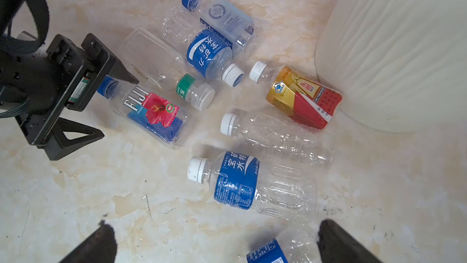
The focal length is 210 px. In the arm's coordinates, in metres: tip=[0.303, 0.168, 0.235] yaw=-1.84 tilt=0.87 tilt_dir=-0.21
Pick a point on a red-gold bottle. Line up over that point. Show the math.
Red-gold bottle: pixel (303, 97)
Where the gripper would land: (225, 215)
Offset right in the image ≈ 0.114 m
Offset up in the image ≈ 0.139 m
Image right, in the arm's axes = (cos(yaw), sin(yaw)) = (cos(-1.84), sin(-1.84)) = (-0.266, -0.964)
Image up, in the arm's axes = (-sin(yaw), cos(yaw)) = (0.964, -0.266)
Move = offset right × image right + offset up × image up = 0.114 × (-0.266, -0.964) + 0.139 × (0.964, -0.266) = (0.104, -0.147) m
Goal = tip + move = (0.303, 0.168) + (0.104, -0.147) = (0.407, 0.021) m
Length of the move = √(0.104² + (-0.147)²) = 0.180 m
Already lined up (within 0.02 m)? 0.180 ≥ 0.02, so no
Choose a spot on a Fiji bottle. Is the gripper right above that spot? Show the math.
Fiji bottle: pixel (149, 111)
Where the gripper would land: (225, 215)
Offset right in the image ≈ -0.104 m
Offset up in the image ≈ 0.129 m
Image right, in the arm's axes = (cos(yaw), sin(yaw)) = (cos(-1.84), sin(-1.84)) = (-0.266, -0.964)
Image up, in the arm's axes = (-sin(yaw), cos(yaw)) = (0.964, -0.266)
Move = offset right × image right + offset up × image up = -0.104 × (-0.266, -0.964) + 0.129 × (0.964, -0.266) = (0.152, 0.066) m
Goal = tip + move = (0.303, 0.168) + (0.152, 0.066) = (0.455, 0.234) m
Length of the move = √(0.152² + 0.066²) = 0.166 m
Lined up (within 0.02 m)? 0.166 ≥ 0.02, so no
